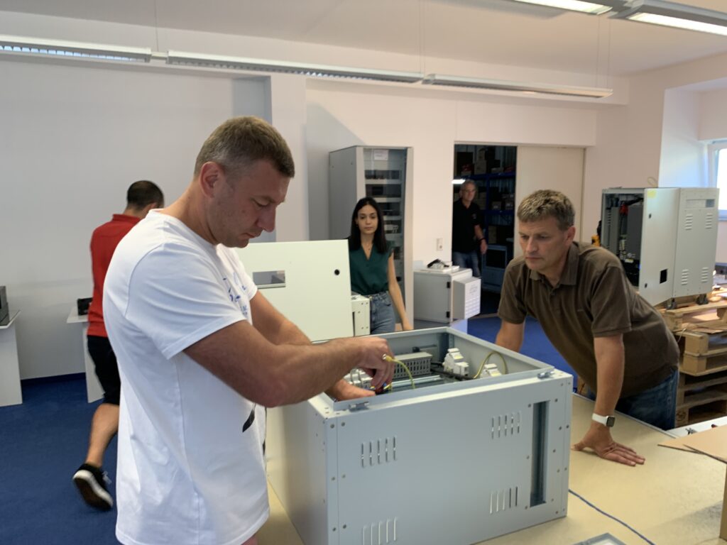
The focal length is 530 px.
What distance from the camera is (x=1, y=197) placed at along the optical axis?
4.12m

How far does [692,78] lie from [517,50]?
6.86 feet

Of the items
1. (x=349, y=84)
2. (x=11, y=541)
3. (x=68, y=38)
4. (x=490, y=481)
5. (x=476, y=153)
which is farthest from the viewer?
(x=476, y=153)

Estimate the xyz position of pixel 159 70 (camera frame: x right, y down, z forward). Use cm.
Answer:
(-171, -169, 441)

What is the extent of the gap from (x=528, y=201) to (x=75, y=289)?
13.3 ft

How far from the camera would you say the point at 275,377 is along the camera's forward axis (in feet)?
2.76

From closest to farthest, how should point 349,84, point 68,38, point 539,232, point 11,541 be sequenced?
point 539,232
point 11,541
point 68,38
point 349,84

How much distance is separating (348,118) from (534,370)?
4.47 metres

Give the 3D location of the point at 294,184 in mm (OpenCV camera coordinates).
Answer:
(-628, -796, 4777)

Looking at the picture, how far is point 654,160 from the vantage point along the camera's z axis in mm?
6000

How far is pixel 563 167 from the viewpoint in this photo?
6.73 m

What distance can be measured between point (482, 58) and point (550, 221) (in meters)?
4.32

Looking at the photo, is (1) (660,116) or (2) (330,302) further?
(1) (660,116)

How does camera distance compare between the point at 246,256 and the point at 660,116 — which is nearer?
the point at 246,256

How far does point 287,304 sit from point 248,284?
4.63 feet

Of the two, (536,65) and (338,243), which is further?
(536,65)

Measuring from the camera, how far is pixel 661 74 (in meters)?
5.91

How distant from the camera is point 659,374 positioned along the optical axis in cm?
179

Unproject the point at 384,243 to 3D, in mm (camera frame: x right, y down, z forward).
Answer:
(141, -194, 3547)

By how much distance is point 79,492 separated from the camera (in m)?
2.63

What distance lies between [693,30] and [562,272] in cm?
251

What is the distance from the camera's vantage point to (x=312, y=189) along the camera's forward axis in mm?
5156

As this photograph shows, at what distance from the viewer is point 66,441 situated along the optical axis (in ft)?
11.0
